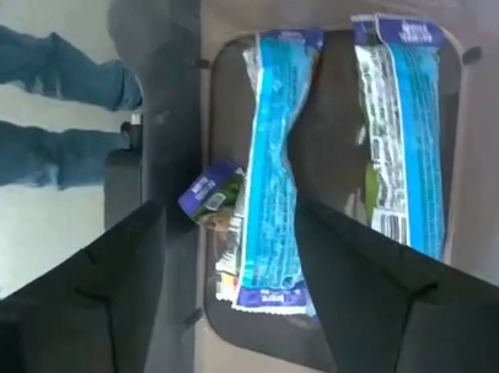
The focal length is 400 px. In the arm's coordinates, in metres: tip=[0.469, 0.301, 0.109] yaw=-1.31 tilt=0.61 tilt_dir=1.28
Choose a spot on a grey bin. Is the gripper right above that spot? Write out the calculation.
Grey bin: at (498, 115)
Where the gripper would land: (326, 177)
Offset right in the picture ≈ 0.068 m
Offset up in the picture ≈ 0.029 m
Picture right, in the arm's axes = (cos(yaw), sin(yaw)) = (cos(-1.31), sin(-1.31)) = (0.258, -0.966)
Picture up, in the arm's axes = (-sin(yaw), cos(yaw)) = (0.966, 0.258)
Move = offset right × picture right + offset up × picture up = 0.068 × (0.258, -0.966) + 0.029 × (0.966, 0.258) = (0.046, -0.058) m
Target = tip + move = (0.469, 0.301) + (0.046, -0.058) = (0.515, 0.243) m
Distance to move = √(0.046² + (-0.058)²) = 0.074 m
Lined up (within 0.02 m)? 0.074 ≥ 0.02, so no
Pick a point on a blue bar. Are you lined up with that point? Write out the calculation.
Blue bar: at (277, 140)
Where the gripper would land: (326, 177)
Offset right in the picture ≈ -0.013 m
Offset up in the picture ≈ 0.019 m
Picture right, in the arm's axes = (cos(yaw), sin(yaw)) = (cos(-1.31), sin(-1.31)) = (0.258, -0.966)
Picture up, in the arm's axes = (-sin(yaw), cos(yaw)) = (0.966, 0.258)
Move = offset right × picture right + offset up × picture up = -0.013 × (0.258, -0.966) + 0.019 × (0.966, 0.258) = (0.015, 0.017) m
Target = tip + move = (0.469, 0.301) + (0.015, 0.017) = (0.484, 0.318) m
Distance to move = √(0.015² + 0.017²) = 0.023 m
Lined up (within 0.02 m)? 0.023 ≥ 0.02, so no
